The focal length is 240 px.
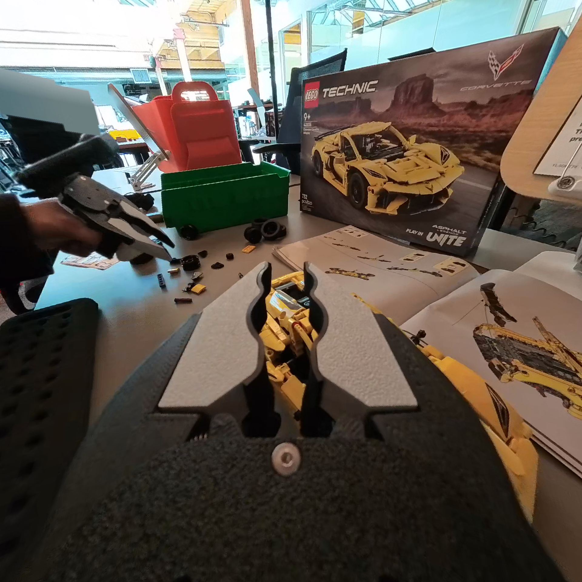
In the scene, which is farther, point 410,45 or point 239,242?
point 410,45

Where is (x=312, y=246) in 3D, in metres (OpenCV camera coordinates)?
(0.040, -0.083, 0.455)

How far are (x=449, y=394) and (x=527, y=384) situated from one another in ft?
0.727

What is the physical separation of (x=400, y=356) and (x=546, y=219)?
9.811ft

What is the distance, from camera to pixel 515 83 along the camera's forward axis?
287 mm

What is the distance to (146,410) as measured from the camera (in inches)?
2.45

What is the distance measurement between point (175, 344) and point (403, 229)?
461 mm

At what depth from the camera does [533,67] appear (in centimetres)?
27.3

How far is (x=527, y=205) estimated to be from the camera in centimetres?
185.4

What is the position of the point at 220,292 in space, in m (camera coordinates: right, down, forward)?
(-0.105, 0.002, 0.363)

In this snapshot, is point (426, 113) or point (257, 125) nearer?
point (426, 113)

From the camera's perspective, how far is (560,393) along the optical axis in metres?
0.203

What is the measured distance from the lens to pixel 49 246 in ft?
1.113

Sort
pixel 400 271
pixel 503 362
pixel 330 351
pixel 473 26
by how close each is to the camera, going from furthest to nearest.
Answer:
pixel 473 26, pixel 400 271, pixel 503 362, pixel 330 351

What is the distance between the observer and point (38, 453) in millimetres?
176

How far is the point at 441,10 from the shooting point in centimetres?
306.2

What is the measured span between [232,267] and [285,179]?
0.271 m

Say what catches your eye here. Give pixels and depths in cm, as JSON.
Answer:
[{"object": "printed box", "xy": [409, 151], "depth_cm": 39.3}, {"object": "partly built yellow brick car", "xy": [285, 318], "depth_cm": 22.0}]
